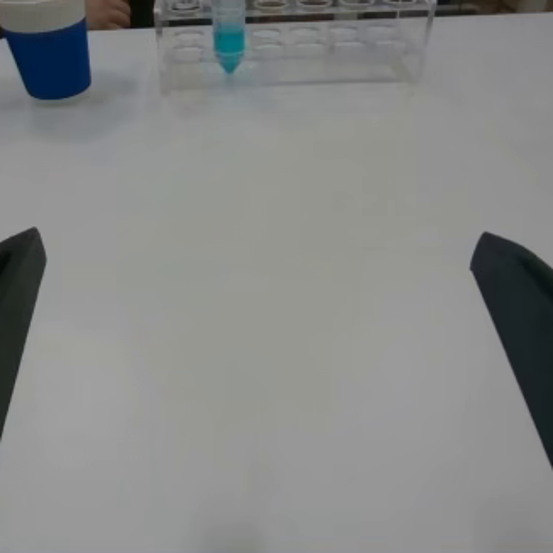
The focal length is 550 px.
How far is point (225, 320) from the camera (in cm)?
29.7
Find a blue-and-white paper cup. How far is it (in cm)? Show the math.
Location: (43, 21)
Opposite edges: (7, 40), (85, 34)
Apparent size = sqrt((85 - 7)^2 + (40 - 34)^2) = 78 px
Physical size ≈ 6.3 cm
Depth = focal length * physical size / apparent size = 550 * 6.3 / 78 = 44.4 cm
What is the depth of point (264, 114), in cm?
46.2
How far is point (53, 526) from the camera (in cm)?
22.1
